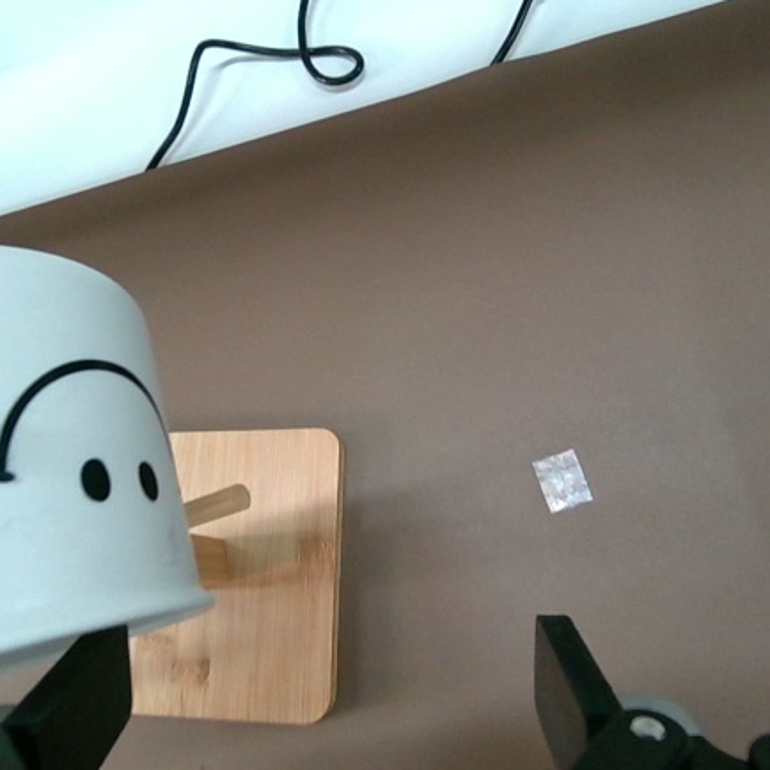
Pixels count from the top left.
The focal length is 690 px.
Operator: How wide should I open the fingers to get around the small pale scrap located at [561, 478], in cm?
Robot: roughly 2.4 cm
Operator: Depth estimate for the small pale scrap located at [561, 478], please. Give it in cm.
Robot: Its depth is about 37.8 cm.
